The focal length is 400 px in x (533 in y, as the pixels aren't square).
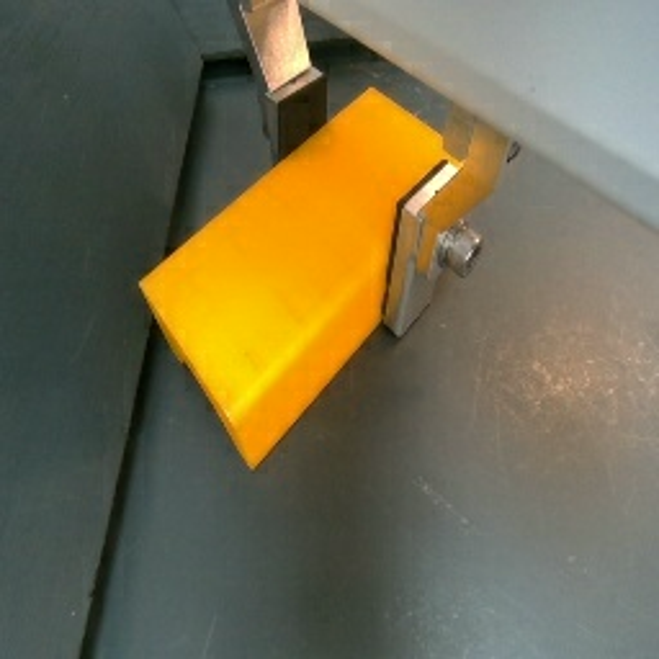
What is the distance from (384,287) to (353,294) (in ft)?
0.06

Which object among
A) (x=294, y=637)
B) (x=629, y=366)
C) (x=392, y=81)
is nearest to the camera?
(x=294, y=637)

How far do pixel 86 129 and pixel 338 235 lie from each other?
9.6 centimetres

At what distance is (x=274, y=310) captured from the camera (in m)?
0.12

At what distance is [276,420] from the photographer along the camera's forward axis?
0.12 metres

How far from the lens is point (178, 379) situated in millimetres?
137

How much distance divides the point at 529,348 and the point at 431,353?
32mm

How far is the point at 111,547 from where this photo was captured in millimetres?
114

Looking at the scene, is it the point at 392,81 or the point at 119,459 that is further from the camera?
the point at 392,81

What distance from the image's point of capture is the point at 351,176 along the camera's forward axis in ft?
0.45

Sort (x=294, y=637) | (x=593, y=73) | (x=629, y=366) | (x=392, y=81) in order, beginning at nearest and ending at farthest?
1. (x=593, y=73)
2. (x=294, y=637)
3. (x=629, y=366)
4. (x=392, y=81)

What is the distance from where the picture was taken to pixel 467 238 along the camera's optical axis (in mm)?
111

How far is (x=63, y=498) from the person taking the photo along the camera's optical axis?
0.338ft

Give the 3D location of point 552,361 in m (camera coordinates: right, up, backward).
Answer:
(0.075, -0.007, -0.130)

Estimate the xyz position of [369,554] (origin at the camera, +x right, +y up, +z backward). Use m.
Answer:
(0.013, -0.045, -0.109)

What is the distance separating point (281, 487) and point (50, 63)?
0.448 ft

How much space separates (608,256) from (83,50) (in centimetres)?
20.7

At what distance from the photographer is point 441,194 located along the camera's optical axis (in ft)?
0.36

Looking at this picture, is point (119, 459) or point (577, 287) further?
point (577, 287)

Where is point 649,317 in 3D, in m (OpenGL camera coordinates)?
(0.111, 0.004, -0.135)

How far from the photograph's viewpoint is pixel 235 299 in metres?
0.12

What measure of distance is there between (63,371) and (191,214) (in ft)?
0.25
